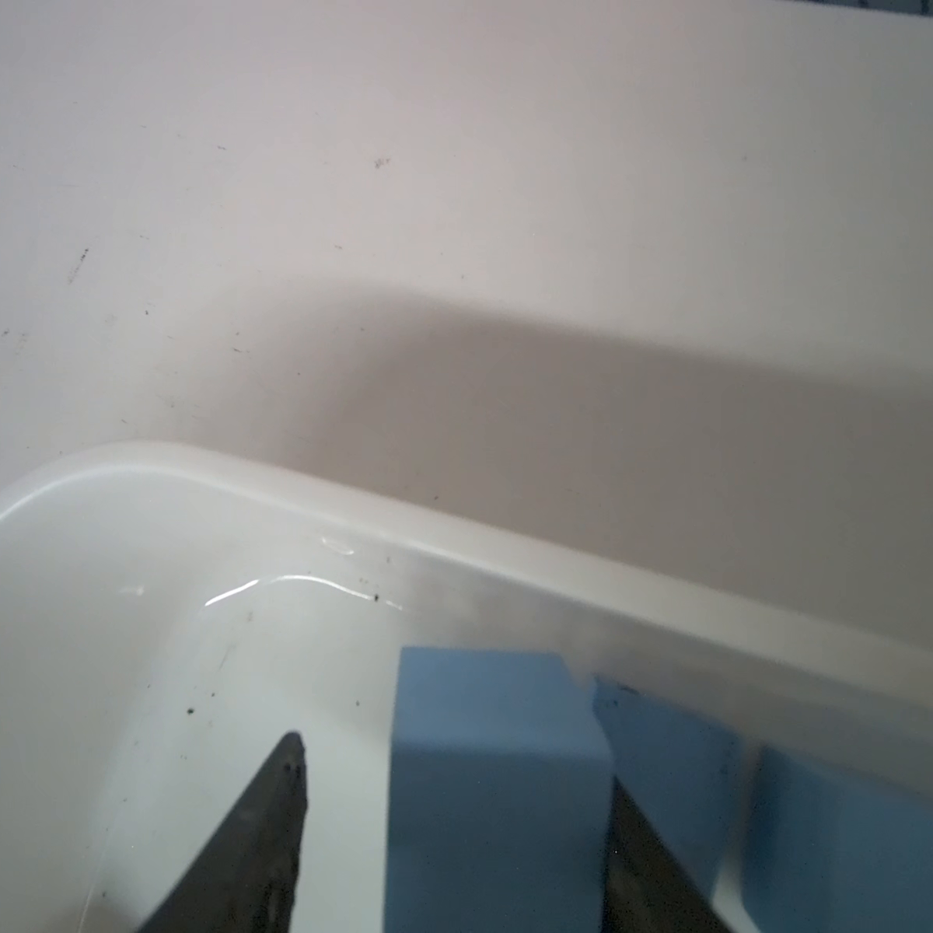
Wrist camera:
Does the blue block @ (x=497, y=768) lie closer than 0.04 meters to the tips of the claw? Yes
